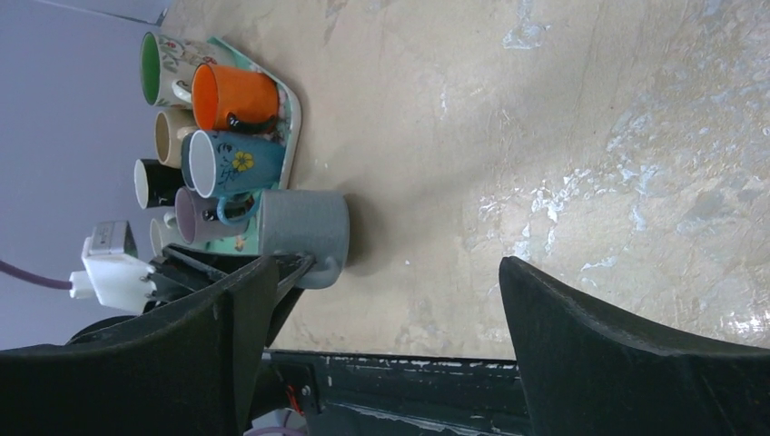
hey, quick one: which side does the yellow flower seen at (244, 159) need to scoot toward to be centred horizontally in the picture?
1. left
2. right
Answer: 2.
To keep away from the orange mug seen at (233, 95), should the gripper head left or head right?
1. right
2. left
Answer: 1.
